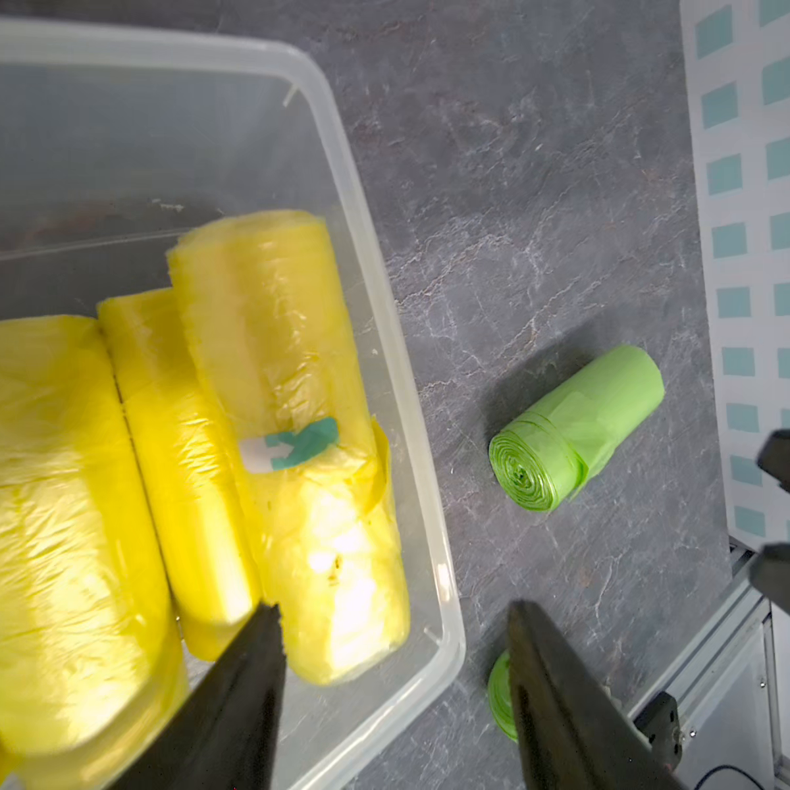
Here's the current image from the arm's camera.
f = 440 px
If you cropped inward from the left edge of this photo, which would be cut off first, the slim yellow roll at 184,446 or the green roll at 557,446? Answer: the slim yellow roll
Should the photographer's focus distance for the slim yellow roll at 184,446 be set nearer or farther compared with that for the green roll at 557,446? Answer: nearer
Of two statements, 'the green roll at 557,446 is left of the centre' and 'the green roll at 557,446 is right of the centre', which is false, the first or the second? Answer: the first
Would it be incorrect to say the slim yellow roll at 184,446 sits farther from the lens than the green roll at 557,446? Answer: yes
